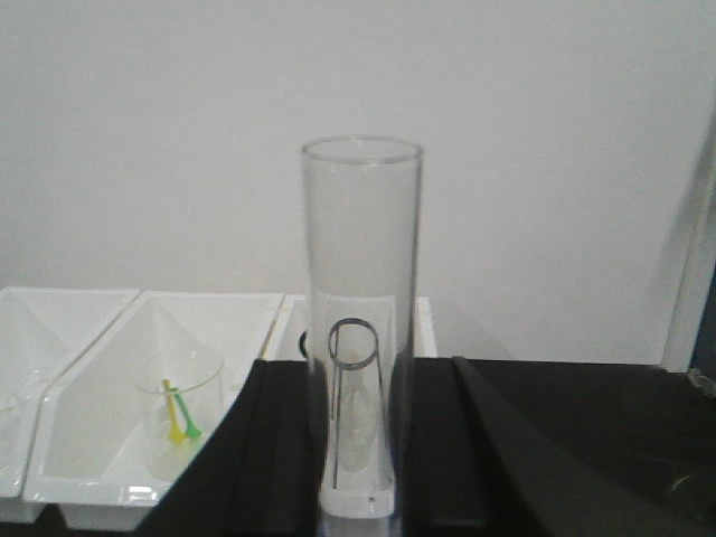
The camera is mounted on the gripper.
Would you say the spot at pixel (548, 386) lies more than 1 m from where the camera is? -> no
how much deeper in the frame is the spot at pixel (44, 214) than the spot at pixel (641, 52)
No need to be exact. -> 0.10 m
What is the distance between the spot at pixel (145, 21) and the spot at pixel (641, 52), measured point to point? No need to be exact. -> 0.50 m
